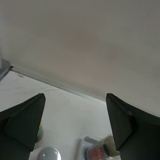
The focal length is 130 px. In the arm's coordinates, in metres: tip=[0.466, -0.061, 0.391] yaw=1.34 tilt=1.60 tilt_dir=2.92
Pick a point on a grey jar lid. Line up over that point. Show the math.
Grey jar lid: at (49, 154)
Where the gripper would land: (49, 147)
Gap right in the picture ≈ 0.001 m
Gap up in the picture ≈ -0.014 m
Picture right, in the arm's axes = (cos(yaw), sin(yaw)) = (cos(1.34), sin(1.34)) = (0.229, 0.973)
Picture up, in the arm's axes = (-sin(yaw), cos(yaw)) = (-0.973, 0.229)
Move = gap right * picture right + gap up * picture up = 0.001 * (0.229, 0.973) + (-0.014) * (-0.973, 0.229) = (0.014, -0.002) m
New position = tip + move = (0.466, -0.061) + (0.014, -0.002) = (0.480, -0.063) m
Length of the move = sqrt(0.014^2 + (-0.002)^2) = 0.014 m
Lined up to begin with (within 0.02 m)? 0.014 < 0.02, so yes
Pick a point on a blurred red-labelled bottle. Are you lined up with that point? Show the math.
Blurred red-labelled bottle: at (103, 150)
Where the gripper would land: (49, 147)
Gap right in the picture ≈ 0.138 m
Gap up in the picture ≈ 0.002 m
Picture right, in the arm's axes = (cos(yaw), sin(yaw)) = (cos(1.34), sin(1.34)) = (0.229, 0.973)
Picture up, in the arm's axes = (-sin(yaw), cos(yaw)) = (-0.973, 0.229)
Move = gap right * picture right + gap up * picture up = 0.138 * (0.229, 0.973) + 0.002 * (-0.973, 0.229) = (0.030, 0.135) m
New position = tip + move = (0.466, -0.061) + (0.030, 0.135) = (0.496, 0.074) m
Length of the move = sqrt(0.030^2 + 0.135^2) = 0.138 m
Lined up (within 0.02 m)? 0.138 >= 0.02, so no
